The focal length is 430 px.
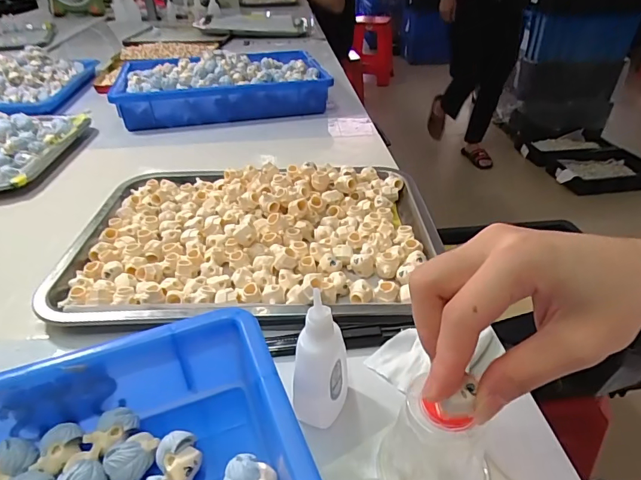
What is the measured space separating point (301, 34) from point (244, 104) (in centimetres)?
72.1

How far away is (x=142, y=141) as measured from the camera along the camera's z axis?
2.217 feet

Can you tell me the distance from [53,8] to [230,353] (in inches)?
72.87

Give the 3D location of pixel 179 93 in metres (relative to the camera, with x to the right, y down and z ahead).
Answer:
(-0.224, -0.233, 0.691)

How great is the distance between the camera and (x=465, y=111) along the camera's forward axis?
234.5 cm

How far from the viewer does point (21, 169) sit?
0.563 metres

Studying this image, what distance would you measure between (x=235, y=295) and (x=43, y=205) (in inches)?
14.55

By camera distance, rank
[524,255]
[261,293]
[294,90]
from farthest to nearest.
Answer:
1. [294,90]
2. [261,293]
3. [524,255]

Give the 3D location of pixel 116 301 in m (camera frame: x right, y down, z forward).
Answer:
(-0.166, 0.051, 0.355)

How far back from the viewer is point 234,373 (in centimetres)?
29.6

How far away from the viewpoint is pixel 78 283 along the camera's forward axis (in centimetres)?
37.4

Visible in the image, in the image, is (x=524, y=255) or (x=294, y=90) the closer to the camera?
(x=524, y=255)

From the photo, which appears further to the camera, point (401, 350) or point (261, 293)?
point (261, 293)

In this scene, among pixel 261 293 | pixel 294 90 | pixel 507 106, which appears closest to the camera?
pixel 261 293

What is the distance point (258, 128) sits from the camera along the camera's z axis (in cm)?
74.1

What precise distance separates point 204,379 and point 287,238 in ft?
0.556

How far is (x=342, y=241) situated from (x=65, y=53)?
132.9cm

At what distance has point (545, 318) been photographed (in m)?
0.189

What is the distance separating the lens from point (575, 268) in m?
0.180

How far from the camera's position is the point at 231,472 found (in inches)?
9.06

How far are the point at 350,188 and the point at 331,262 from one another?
128 millimetres

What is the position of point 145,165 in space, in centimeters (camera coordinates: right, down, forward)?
(-27.8, -11.8, 69.2)
